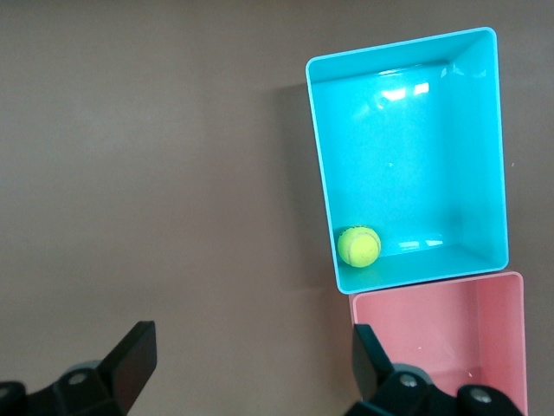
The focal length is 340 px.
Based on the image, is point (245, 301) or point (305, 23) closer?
point (305, 23)

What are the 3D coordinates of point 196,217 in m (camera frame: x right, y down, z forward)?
(-0.137, 0.014, 0.551)

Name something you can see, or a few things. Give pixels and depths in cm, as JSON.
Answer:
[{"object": "tennis ball", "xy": [359, 247], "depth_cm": 50.0}, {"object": "blue bin", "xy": [472, 156], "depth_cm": 49.7}]

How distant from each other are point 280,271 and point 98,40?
462 millimetres

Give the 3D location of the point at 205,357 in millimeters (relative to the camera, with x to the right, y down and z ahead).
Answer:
(-130, 261, 588)

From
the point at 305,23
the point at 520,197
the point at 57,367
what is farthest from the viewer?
the point at 57,367

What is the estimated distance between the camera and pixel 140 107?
1.721ft

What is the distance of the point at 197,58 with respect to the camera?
1.682 ft

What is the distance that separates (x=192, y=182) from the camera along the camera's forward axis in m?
0.542

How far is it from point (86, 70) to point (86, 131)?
93mm

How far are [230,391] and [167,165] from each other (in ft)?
1.357

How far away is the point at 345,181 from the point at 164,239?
0.313 m

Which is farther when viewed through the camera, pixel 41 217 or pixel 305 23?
pixel 41 217

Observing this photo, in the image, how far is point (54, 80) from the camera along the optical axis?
0.519 metres

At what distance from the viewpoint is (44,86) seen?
52.1cm

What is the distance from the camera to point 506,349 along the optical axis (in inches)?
20.43

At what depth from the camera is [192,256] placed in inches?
22.07

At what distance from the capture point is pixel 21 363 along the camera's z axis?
1.934ft
